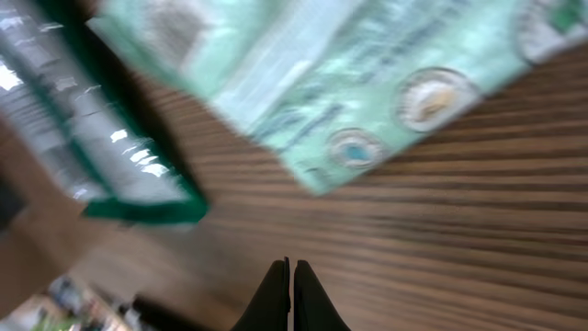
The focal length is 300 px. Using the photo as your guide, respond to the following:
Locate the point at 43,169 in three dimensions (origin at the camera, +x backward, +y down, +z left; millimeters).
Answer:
(-283, 5, 237)

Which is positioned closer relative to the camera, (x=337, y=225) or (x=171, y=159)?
(x=337, y=225)

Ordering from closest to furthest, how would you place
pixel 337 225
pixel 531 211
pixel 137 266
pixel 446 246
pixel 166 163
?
pixel 531 211
pixel 446 246
pixel 337 225
pixel 166 163
pixel 137 266

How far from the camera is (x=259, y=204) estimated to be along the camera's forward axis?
0.459ft

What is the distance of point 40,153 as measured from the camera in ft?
0.665

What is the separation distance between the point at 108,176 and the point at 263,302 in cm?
15.0

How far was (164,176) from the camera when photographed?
14.6 centimetres

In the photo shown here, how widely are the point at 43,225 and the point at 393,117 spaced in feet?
1.930

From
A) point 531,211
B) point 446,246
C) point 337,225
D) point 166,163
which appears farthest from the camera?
point 166,163

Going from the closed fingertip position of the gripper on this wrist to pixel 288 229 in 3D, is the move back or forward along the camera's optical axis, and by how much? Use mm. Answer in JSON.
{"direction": "forward", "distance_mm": 46}

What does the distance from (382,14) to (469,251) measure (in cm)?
7.8

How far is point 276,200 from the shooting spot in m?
0.132

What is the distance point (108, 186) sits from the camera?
0.185m

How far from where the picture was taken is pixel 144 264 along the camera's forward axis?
30.8 centimetres

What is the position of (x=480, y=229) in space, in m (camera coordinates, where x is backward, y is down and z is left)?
(-0.090, 0.020, -0.058)

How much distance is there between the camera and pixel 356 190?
0.346 ft

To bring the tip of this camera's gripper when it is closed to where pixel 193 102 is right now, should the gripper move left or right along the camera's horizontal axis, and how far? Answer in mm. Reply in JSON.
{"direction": "left", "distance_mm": 39}

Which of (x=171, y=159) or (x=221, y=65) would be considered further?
(x=171, y=159)

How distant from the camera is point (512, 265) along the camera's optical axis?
92mm

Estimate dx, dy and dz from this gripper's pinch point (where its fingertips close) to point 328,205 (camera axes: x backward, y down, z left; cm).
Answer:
(-2.2, -1.9, -1.5)

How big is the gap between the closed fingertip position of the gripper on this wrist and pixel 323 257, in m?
0.049

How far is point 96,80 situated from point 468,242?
153 mm

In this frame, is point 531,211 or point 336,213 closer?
point 531,211

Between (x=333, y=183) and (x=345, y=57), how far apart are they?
0.046 m

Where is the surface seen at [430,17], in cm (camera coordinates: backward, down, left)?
(-6.5, -3.2, -3.1)

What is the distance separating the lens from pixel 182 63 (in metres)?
0.110
